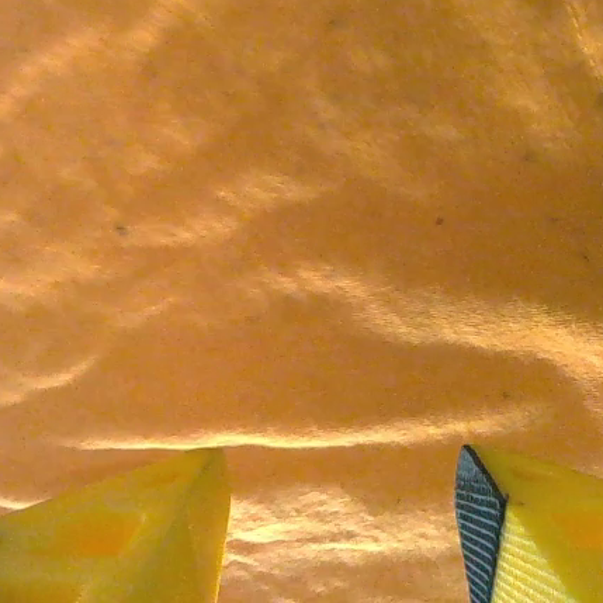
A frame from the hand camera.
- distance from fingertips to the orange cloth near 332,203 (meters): 0.055
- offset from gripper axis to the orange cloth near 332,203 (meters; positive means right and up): -0.002, 0.033
